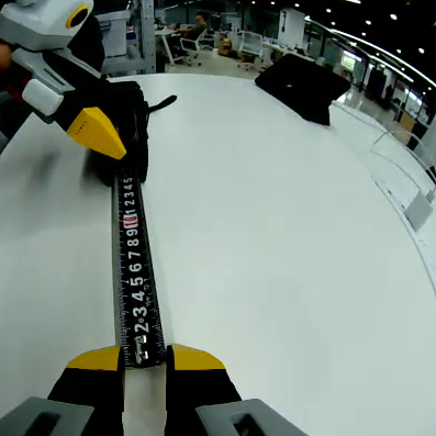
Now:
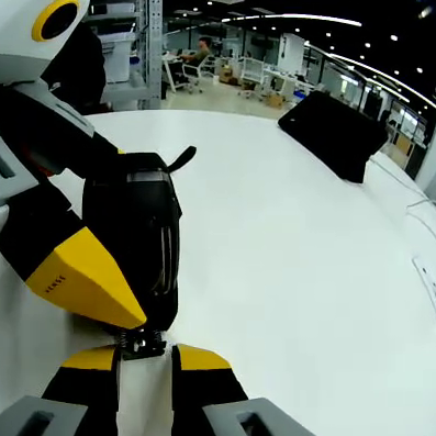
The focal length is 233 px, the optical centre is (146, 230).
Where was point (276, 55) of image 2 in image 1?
[276, 29]
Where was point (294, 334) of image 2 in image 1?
[243, 196]
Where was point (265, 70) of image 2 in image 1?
[264, 43]
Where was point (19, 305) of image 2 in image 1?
[46, 185]
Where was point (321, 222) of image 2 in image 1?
[276, 141]
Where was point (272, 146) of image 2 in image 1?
[245, 96]
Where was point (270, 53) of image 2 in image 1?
[270, 27]
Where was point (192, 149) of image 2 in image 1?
[174, 97]
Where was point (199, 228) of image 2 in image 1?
[173, 139]
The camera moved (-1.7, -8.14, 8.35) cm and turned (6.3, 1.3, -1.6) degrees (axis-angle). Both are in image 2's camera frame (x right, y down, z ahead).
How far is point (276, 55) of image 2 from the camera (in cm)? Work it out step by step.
In image 1: (276, 29)
Lens distortion: too large to triangulate
Depth by eye: about 339.8 cm
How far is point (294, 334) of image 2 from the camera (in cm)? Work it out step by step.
In image 1: (243, 196)
Lens distortion: too large to triangulate
Depth by eye: about 13.0 cm
